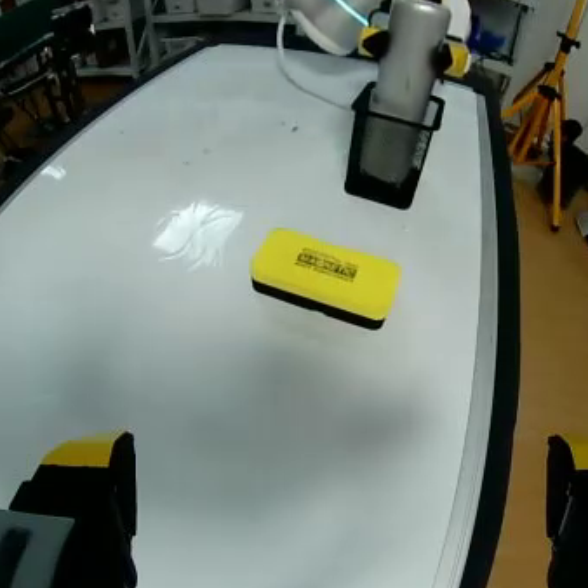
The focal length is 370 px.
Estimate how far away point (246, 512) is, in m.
0.187
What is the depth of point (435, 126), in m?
0.297
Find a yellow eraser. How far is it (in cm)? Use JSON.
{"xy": [345, 282], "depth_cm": 27.1}
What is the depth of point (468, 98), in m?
0.581
